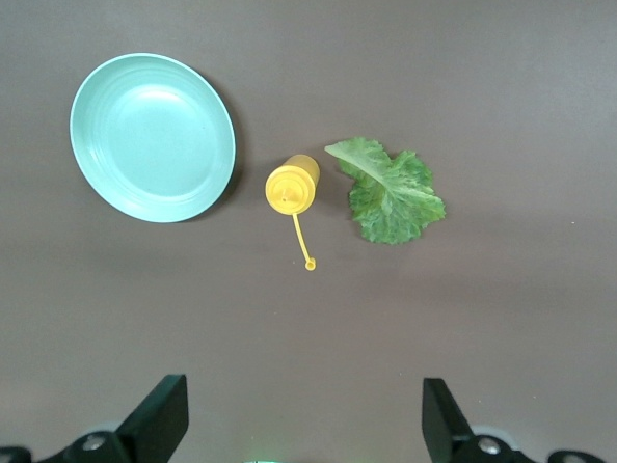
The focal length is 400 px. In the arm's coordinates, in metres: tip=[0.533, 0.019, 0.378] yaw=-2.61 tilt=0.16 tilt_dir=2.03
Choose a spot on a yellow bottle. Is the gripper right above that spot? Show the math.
Yellow bottle: pixel (292, 184)
Spot straight below the gripper: (326, 205)
Offset right in the image ≈ -0.027 m
Offset up in the image ≈ 0.051 m
Image right, in the arm's axes = (cos(yaw), sin(yaw)) = (cos(-2.61), sin(-2.61)) = (-0.862, -0.507)
Image up, in the arm's axes = (-sin(yaw), cos(yaw)) = (0.507, -0.862)
Move = offset right × image right + offset up × image up = -0.027 × (-0.862, -0.507) + 0.051 × (0.507, -0.862) = (0.049, -0.030) m
New position = tip + move = (0.533, 0.019) + (0.049, -0.030) = (0.582, -0.011) m
Length of the move = √(0.049² + (-0.030)²) = 0.057 m
Lined up (within 0.02 m)? 0.057 ≥ 0.02, so no
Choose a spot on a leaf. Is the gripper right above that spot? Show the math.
Leaf: pixel (393, 201)
Spot straight below the gripper: (326, 205)
Offset right in the image ≈ 0.085 m
Offset up in the image ≈ 0.008 m
Image right, in the arm's axes = (cos(yaw), sin(yaw)) = (cos(-2.61), sin(-2.61)) = (-0.862, -0.507)
Image up, in the arm's axes = (-sin(yaw), cos(yaw)) = (0.507, -0.862)
Move = offset right × image right + offset up × image up = 0.085 × (-0.862, -0.507) + 0.008 × (0.507, -0.862) = (-0.069, -0.050) m
New position = tip + move = (0.533, 0.019) + (-0.069, -0.050) = (0.464, -0.031) m
Length of the move = √((-0.069)² + (-0.050)²) = 0.085 m
Lined up (within 0.02 m)? 0.085 ≥ 0.02, so no
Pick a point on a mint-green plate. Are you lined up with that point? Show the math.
Mint-green plate: pixel (151, 129)
Spot straight below the gripper: (326, 205)
Offset right in the image ≈ -0.217 m
Offset up in the image ≈ 0.102 m
Image right, in the arm's axes = (cos(yaw), sin(yaw)) = (cos(-2.61), sin(-2.61)) = (-0.862, -0.507)
Image up, in the arm's axes = (-sin(yaw), cos(yaw)) = (0.507, -0.862)
Move = offset right × image right + offset up × image up = -0.217 × (-0.862, -0.507) + 0.102 × (0.507, -0.862) = (0.239, 0.022) m
New position = tip + move = (0.533, 0.019) + (0.239, 0.022) = (0.772, 0.041) m
Length of the move = √(0.239² + 0.022²) = 0.240 m
Lined up (within 0.02 m)? 0.240 ≥ 0.02, so no
